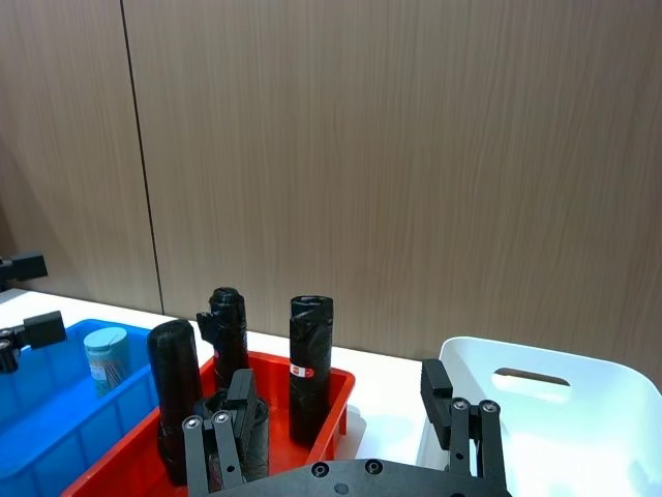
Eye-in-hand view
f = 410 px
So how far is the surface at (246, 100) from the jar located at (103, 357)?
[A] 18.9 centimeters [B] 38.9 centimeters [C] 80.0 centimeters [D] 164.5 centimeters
B

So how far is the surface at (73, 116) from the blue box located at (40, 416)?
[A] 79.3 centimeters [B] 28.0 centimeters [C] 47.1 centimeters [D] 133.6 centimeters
C

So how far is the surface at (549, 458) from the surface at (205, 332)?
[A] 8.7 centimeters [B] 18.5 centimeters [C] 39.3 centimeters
C

